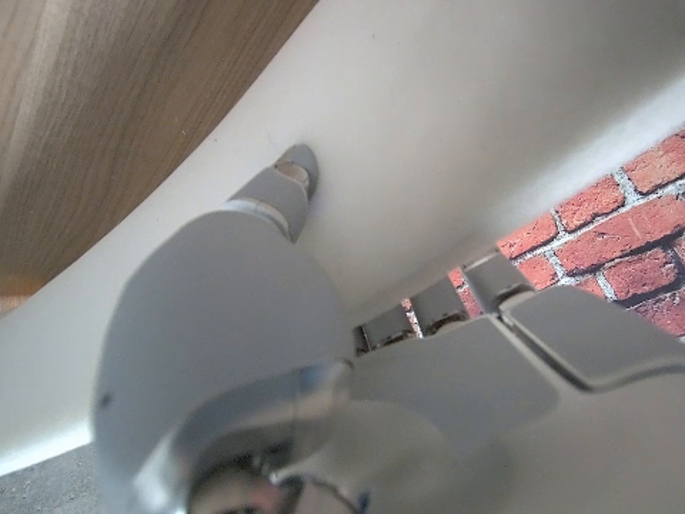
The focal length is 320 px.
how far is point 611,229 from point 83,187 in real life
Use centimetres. Roughly 74.2 centimetres.
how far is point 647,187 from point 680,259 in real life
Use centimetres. Roughly 11.1 centimetres.
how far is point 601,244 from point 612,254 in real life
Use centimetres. Roughly 2.2 centimetres.
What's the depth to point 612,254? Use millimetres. Roughly 516 millimetres.
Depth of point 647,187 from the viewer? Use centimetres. Roughly 49.3 centimetres.
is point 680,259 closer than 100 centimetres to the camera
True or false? True.
